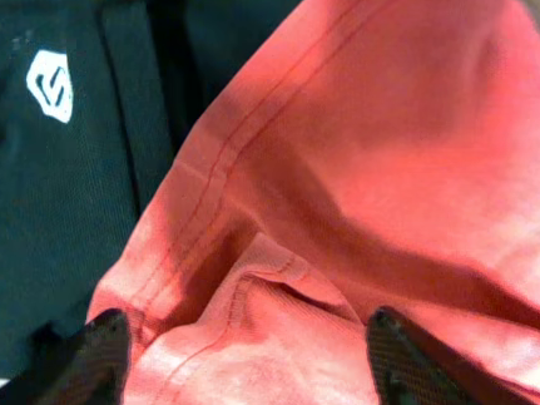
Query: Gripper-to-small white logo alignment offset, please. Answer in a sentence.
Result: 57 millimetres to the left and 49 millimetres up should do it.
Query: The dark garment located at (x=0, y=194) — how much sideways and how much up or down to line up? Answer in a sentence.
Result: Jog 77 millimetres to the left and 14 millimetres up.
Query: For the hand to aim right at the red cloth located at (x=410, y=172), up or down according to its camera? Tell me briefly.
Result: Up, as the camera sees it.
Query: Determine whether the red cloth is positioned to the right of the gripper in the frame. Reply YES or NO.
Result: YES
